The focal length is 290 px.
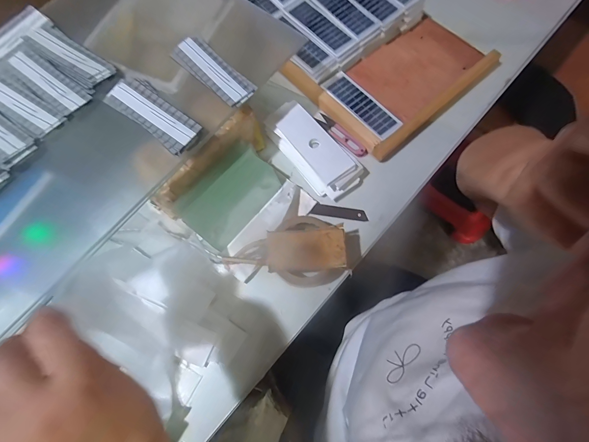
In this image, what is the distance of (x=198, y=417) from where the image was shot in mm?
351

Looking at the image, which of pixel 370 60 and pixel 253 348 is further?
pixel 370 60

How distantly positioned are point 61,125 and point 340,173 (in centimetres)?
36.1

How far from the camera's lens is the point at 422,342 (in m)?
0.305

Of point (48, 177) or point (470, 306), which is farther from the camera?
point (48, 177)

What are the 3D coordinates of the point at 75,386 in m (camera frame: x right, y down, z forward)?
(-0.130, 0.098, 0.173)

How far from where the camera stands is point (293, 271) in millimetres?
368

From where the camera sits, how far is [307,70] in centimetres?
49.0

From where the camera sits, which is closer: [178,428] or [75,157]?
[178,428]

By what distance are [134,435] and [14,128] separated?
376 millimetres

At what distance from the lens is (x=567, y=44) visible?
2.376ft

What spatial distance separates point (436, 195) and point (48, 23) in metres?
1.060

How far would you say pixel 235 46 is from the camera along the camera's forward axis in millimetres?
439

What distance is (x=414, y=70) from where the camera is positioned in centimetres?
52.3

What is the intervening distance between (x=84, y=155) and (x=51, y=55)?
13.3 centimetres

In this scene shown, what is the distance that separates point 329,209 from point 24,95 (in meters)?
0.421

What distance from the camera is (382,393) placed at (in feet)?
0.946

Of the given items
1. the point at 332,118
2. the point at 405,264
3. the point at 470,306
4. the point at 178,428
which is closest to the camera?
the point at 470,306

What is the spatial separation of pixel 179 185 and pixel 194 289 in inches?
5.51

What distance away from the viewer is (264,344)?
378mm

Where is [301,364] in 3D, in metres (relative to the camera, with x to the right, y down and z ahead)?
(0.014, 0.312, 0.634)

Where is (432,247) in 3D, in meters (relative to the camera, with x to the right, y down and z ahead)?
(0.547, 0.104, 1.154)

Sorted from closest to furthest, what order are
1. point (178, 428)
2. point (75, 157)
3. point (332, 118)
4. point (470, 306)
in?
point (470, 306) < point (178, 428) < point (75, 157) < point (332, 118)
